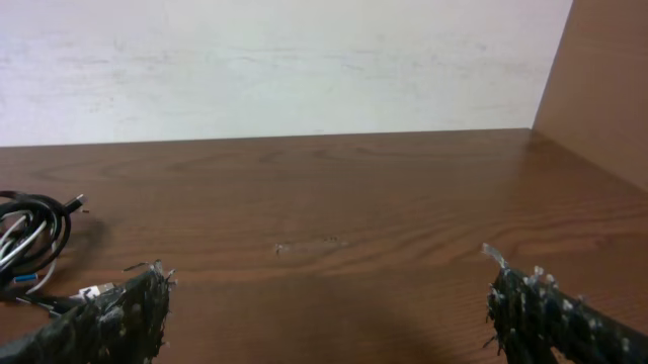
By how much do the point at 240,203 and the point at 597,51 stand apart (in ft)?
2.04

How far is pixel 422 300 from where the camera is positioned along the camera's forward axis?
0.30 metres

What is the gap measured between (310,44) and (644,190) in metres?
0.56

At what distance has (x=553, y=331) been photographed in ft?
0.22

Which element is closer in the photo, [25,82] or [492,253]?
[492,253]

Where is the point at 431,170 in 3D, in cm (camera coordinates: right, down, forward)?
(17.7, -1.6, 52.3)

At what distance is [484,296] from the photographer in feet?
1.01

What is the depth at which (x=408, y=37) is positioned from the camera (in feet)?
1.85

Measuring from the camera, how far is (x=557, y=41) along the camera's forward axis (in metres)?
0.60

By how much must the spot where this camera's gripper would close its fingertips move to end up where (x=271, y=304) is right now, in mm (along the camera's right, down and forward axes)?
(-44, 78, 201)

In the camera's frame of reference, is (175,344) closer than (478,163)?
Yes

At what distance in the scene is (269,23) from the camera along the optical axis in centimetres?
52.2

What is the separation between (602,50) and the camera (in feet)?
1.73

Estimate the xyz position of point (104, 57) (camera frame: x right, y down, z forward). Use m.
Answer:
(-0.341, -0.194, 0.513)

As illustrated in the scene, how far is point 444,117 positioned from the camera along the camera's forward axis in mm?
652

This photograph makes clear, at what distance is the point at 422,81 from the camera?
60.7 centimetres

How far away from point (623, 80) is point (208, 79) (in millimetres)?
660

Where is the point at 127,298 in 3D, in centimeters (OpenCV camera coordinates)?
(-4.8, 2.9, 8.0)

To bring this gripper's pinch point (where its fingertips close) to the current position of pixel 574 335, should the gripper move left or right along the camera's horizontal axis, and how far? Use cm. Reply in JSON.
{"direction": "right", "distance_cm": 4.9}

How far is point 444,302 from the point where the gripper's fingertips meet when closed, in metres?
0.25

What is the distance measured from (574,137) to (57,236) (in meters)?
0.79

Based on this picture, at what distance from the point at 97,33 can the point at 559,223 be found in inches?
27.72

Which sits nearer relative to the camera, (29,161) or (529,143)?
(29,161)

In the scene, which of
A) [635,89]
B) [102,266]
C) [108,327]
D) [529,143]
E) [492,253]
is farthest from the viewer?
[529,143]

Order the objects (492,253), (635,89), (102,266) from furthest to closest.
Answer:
1. (635,89)
2. (492,253)
3. (102,266)

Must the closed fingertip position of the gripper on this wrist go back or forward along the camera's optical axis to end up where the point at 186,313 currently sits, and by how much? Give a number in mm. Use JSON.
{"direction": "forward", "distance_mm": 190}

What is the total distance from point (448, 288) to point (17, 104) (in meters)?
0.69
